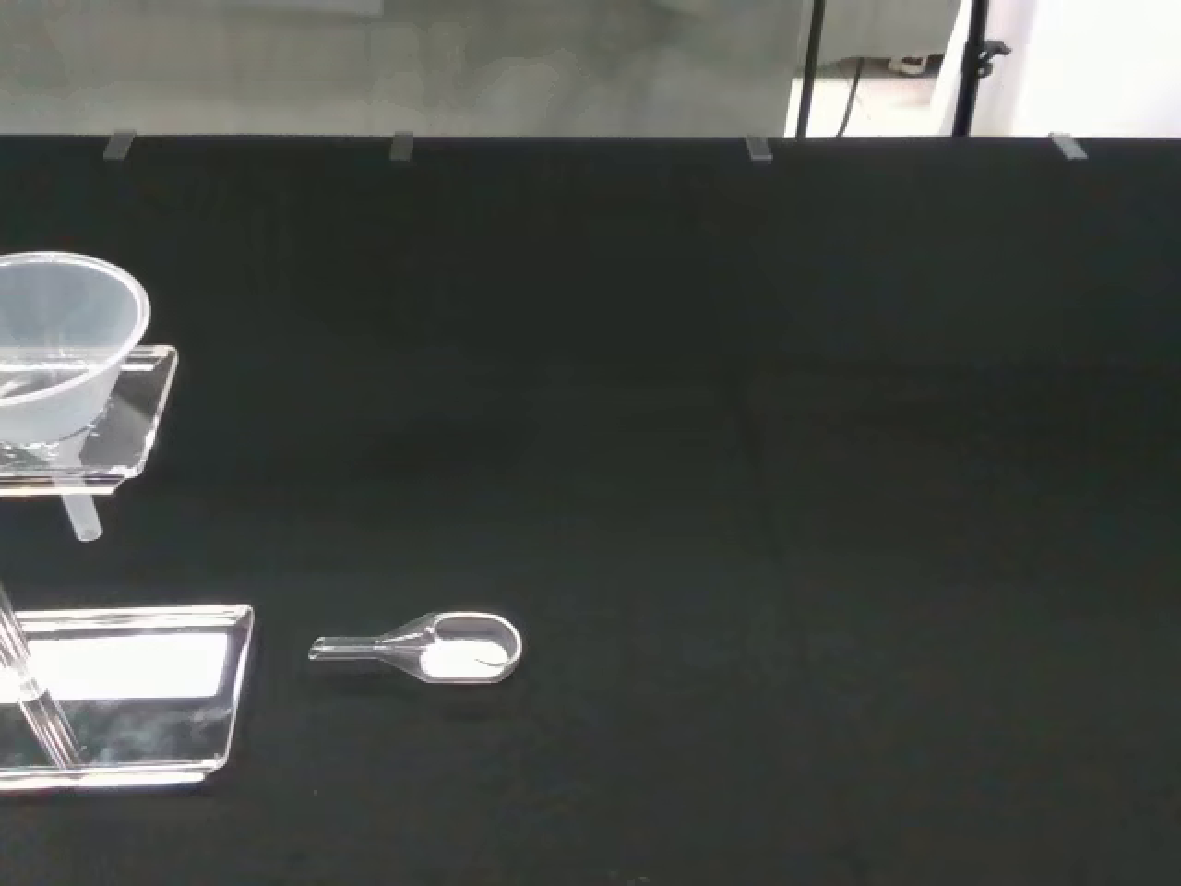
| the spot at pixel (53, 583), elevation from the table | 0 cm |
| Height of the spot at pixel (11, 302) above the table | 21 cm |
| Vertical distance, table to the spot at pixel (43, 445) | 18 cm |
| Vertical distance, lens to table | 48 cm |
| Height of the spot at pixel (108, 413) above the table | 18 cm |
